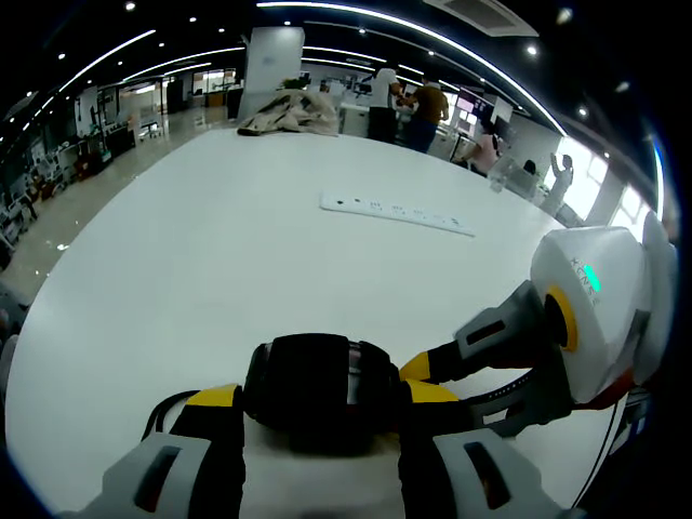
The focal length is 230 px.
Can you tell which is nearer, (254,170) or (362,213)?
(362,213)

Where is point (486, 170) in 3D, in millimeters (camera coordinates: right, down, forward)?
(1895, -1282, 2145)

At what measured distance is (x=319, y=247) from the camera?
27.5 centimetres

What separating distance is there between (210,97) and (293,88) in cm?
321.2

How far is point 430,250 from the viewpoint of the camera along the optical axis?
312 millimetres

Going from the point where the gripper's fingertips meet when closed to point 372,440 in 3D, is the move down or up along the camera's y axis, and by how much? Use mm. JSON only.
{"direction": "down", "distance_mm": 65}

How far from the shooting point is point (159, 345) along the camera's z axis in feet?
0.507

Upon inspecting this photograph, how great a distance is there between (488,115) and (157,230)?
396.3 cm

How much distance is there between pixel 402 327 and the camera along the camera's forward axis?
21.3cm

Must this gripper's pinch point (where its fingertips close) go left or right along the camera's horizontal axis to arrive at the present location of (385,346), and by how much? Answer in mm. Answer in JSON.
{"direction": "right", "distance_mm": 44}

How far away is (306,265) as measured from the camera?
9.82 inches

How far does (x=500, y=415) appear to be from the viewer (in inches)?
5.91

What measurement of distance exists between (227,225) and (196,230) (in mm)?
44

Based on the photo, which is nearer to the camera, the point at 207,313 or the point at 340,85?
the point at 207,313

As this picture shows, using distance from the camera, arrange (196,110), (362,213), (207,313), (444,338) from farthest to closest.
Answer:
(196,110) → (362,213) → (444,338) → (207,313)

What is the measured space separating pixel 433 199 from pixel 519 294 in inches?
15.71

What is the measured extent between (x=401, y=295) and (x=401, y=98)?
240.8cm

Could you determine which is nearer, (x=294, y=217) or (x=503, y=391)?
(x=503, y=391)

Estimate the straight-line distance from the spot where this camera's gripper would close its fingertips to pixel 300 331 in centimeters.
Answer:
8.5

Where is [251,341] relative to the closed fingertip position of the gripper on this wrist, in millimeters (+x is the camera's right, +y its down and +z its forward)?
(-71, -3, 63)

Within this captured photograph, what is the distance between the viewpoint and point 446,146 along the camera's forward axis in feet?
8.343

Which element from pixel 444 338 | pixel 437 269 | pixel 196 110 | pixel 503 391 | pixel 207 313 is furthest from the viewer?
pixel 196 110

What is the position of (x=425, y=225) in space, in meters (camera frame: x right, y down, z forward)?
(0.159, -0.083, 0.362)

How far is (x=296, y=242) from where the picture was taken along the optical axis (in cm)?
27.3

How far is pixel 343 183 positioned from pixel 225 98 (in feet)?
19.274

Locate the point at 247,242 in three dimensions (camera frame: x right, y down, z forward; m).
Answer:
(-0.101, -0.038, 0.260)

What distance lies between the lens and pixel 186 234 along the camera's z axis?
255 mm
